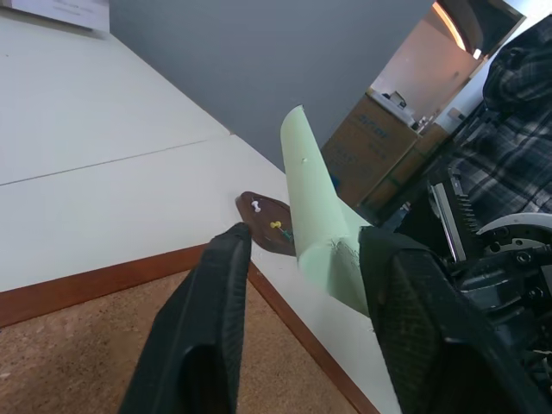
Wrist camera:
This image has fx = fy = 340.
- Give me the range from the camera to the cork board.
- 16.7 centimetres
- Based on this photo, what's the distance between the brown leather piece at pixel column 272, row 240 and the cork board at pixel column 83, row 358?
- 21.9 centimetres
